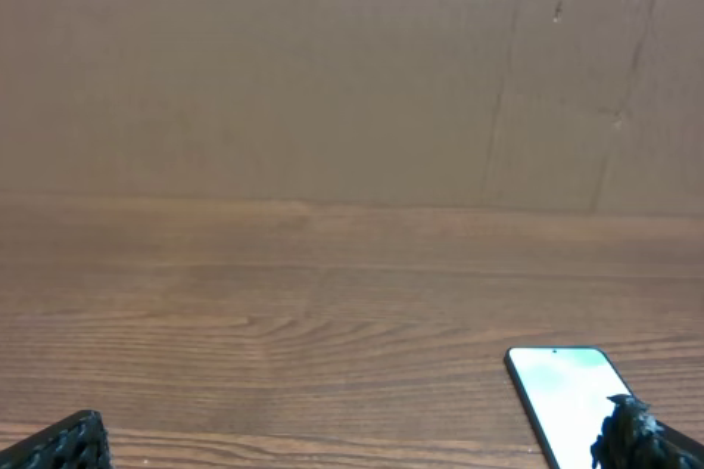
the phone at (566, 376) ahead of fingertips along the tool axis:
20 cm
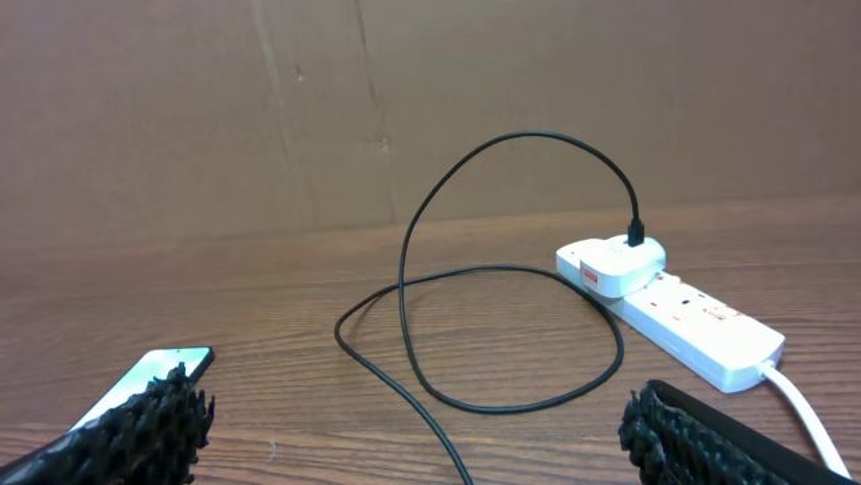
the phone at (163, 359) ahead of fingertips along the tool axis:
26 cm
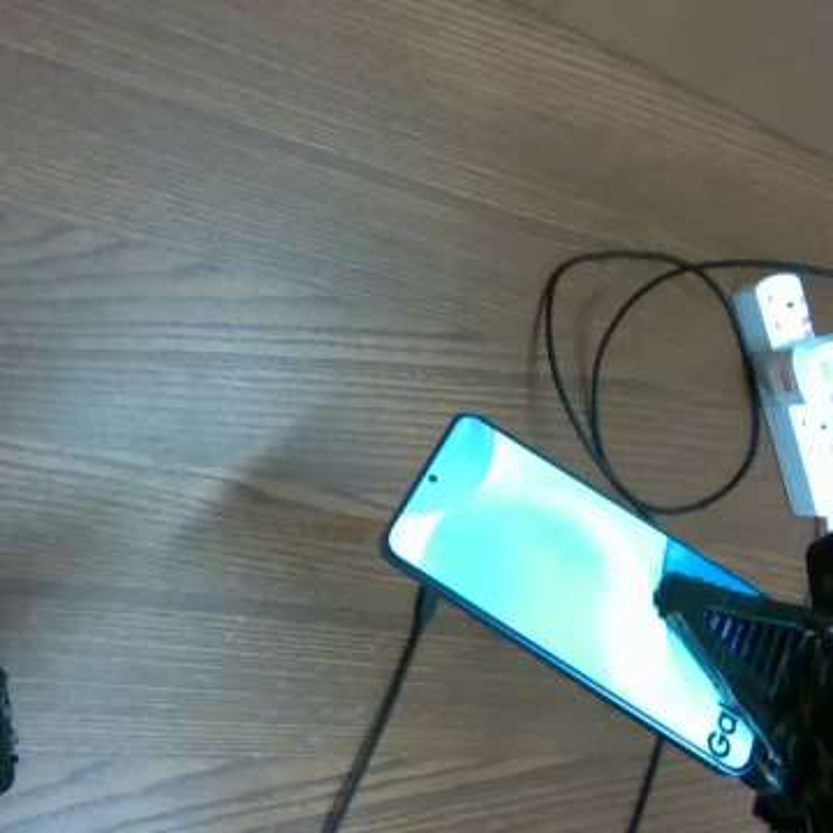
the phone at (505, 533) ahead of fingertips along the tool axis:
17 cm
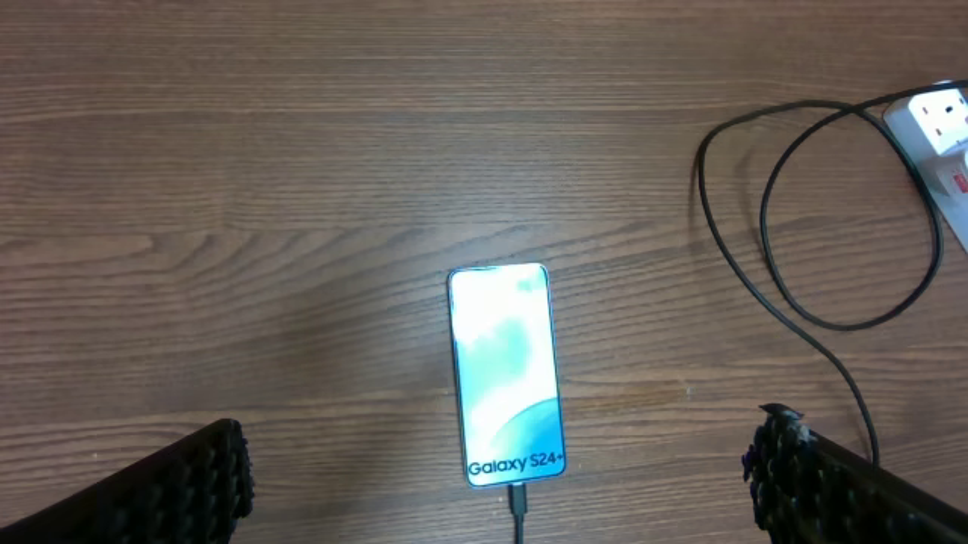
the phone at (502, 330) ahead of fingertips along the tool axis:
24 cm
